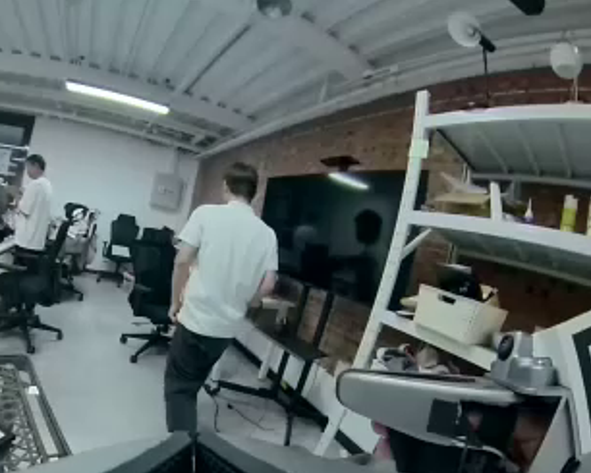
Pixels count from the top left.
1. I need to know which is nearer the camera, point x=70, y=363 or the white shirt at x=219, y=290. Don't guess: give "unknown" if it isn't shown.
white shirt at x=219, y=290
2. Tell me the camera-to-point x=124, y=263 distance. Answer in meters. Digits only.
4.29
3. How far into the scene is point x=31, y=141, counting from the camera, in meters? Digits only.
3.52
